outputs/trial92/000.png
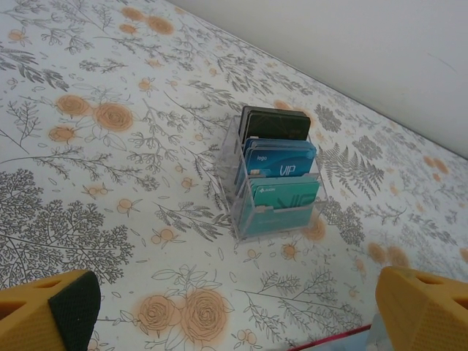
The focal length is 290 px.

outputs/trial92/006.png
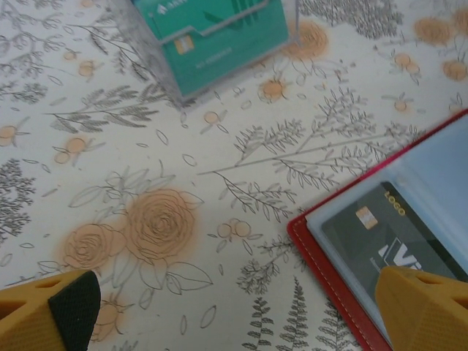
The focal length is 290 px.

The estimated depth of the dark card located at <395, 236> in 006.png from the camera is 0.159 m.
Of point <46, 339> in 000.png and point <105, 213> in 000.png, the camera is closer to point <46, 339> in 000.png.
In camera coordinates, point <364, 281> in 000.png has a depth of 0.346 m.
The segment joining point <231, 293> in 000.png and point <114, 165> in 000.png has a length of 0.168 m.
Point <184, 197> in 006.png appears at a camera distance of 0.175 m.
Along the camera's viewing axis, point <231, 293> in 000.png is 0.268 m out.
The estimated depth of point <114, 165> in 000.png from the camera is 0.283 m.
